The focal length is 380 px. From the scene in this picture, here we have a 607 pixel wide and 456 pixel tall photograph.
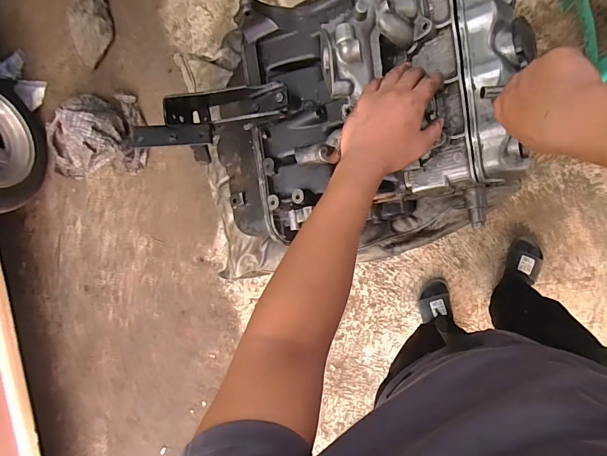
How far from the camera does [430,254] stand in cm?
124.3

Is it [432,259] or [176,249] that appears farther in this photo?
[176,249]

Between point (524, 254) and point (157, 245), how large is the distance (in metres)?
1.267

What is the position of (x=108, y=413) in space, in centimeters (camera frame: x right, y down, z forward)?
(-74.8, 72.6, 148.0)

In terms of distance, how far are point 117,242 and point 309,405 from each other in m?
1.393

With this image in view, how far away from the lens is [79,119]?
1327 mm

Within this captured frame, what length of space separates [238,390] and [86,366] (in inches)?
60.98

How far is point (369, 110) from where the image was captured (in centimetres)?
42.8

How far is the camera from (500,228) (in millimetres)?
1178

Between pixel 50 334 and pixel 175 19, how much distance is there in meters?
1.290

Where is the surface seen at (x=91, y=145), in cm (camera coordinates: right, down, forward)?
(-73.0, -27.5, 143.5)

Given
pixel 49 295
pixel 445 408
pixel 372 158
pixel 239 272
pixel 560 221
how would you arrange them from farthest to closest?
pixel 49 295
pixel 560 221
pixel 239 272
pixel 372 158
pixel 445 408

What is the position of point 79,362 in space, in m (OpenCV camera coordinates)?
(-0.885, 0.545, 1.559)

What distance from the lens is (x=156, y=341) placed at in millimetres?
1430

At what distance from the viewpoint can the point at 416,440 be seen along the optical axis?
0.764 ft

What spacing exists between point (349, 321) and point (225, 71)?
0.876 m

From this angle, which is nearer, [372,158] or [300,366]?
[300,366]

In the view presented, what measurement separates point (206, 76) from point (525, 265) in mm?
1016

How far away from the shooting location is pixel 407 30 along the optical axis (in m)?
0.509

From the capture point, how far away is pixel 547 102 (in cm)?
30.9

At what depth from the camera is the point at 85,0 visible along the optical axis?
1.460 m

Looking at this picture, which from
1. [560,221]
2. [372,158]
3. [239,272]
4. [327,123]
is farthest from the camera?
[560,221]

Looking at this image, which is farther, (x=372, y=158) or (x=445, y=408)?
(x=372, y=158)
